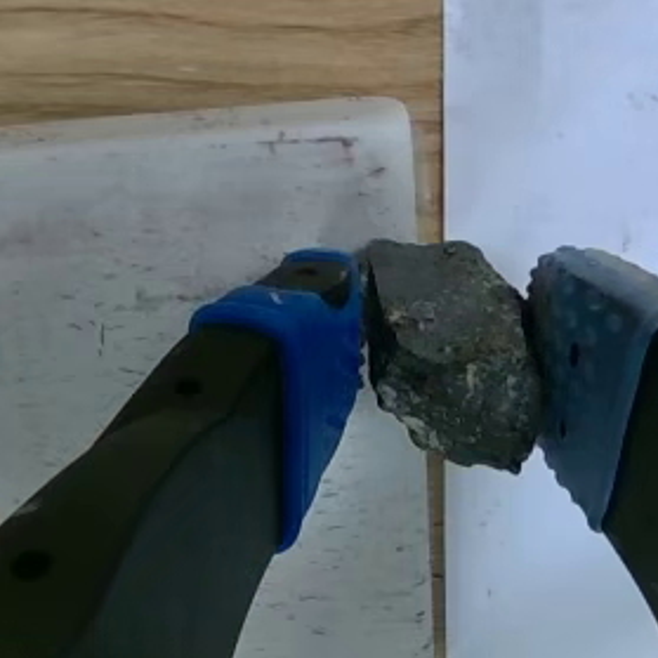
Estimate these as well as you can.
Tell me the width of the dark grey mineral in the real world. Approx. 2.2 cm
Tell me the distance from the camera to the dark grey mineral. Approx. 12.1 cm
